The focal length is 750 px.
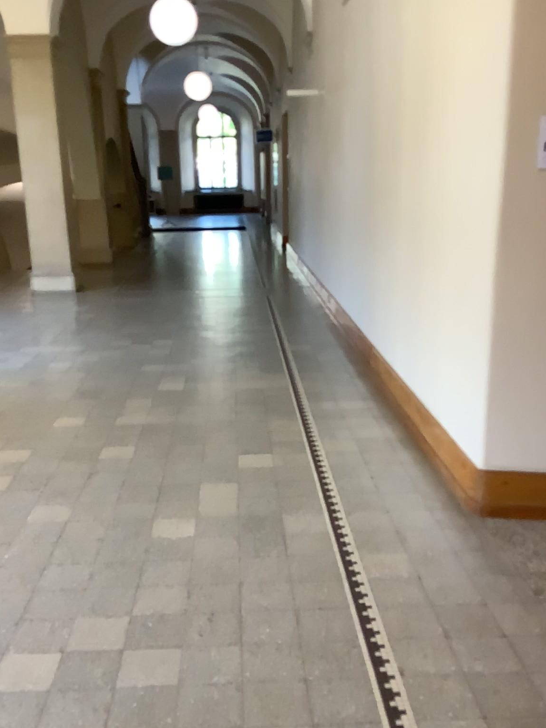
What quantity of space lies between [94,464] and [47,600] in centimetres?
138

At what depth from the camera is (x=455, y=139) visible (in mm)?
3772

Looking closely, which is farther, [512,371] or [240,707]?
[512,371]

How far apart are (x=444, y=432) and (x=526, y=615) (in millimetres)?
1443

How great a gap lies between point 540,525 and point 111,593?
1.89 m

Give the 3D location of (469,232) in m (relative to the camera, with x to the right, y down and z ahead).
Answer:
(0.89, -0.60, 3.47)

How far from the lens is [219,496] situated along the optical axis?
3.74 m

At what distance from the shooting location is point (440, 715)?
2198 mm

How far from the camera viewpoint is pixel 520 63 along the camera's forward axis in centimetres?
304

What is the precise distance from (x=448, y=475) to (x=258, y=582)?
4.34 ft

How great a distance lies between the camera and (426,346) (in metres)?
4.34

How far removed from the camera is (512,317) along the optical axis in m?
3.30

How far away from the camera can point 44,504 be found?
364 centimetres

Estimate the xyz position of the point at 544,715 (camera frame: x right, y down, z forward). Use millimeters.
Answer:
(793, 1025, 2190)

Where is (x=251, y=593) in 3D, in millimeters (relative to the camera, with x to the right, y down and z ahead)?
(-82, 875, 2853)

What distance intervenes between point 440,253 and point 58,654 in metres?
2.71

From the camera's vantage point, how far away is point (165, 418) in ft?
16.0

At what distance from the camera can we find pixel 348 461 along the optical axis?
13.6 feet

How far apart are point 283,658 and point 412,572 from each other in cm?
76
